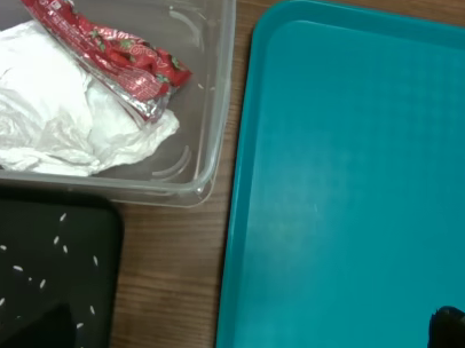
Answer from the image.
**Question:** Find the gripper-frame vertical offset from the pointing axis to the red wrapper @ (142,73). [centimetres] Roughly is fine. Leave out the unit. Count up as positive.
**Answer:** +3

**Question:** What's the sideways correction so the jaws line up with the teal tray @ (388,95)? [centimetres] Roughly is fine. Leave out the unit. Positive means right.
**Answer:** +13

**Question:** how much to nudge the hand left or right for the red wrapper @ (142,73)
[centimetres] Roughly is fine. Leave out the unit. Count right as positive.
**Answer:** -9

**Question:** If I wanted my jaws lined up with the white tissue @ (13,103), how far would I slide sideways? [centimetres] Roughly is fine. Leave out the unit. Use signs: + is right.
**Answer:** -18

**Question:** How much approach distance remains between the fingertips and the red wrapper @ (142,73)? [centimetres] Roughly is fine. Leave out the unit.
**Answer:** 23

